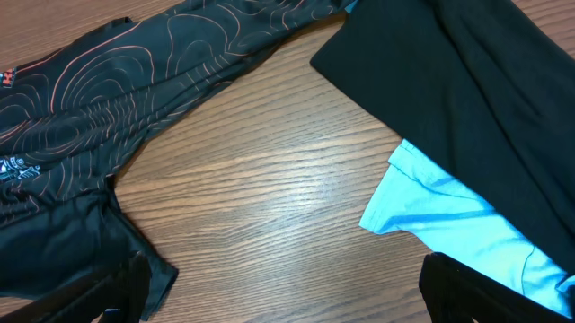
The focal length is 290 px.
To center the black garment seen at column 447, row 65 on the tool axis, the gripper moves 16.4 cm right and 3.6 cm up.
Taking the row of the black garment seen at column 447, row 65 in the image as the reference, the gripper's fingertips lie below it.
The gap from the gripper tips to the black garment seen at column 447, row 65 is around 29.1 cm.
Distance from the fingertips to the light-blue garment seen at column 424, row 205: 23.5 cm.
